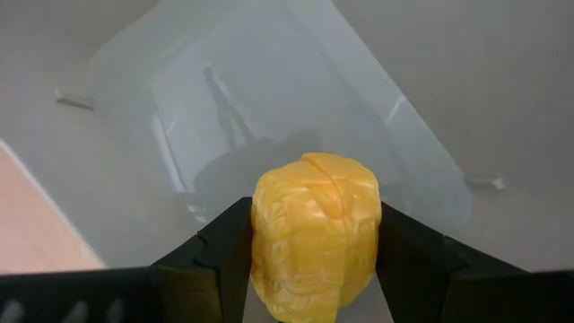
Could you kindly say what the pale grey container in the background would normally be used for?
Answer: A container like that is normally used for holding or storing items.
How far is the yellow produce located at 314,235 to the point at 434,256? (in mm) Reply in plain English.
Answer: Around 29 millimetres, point to point.
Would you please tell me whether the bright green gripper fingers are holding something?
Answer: The gripper fingers are actually black rather than bright green, and they are holding something yellow.
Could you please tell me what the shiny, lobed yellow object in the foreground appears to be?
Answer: It appears to be a yellow bell pepper, either real or a toy.
